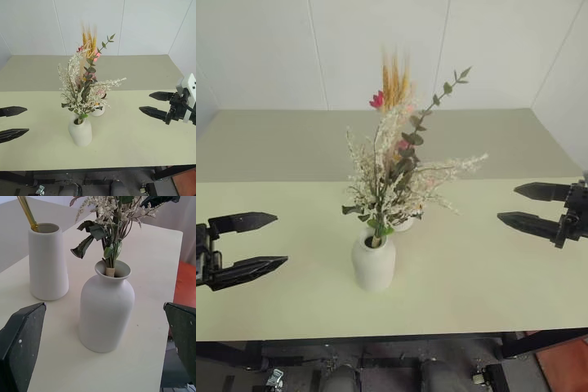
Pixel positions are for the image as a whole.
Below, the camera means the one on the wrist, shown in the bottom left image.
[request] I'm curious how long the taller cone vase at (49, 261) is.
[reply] 0.146 m
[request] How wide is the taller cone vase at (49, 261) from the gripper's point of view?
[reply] 0.066 m
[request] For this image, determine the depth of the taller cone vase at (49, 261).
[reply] 0.317 m
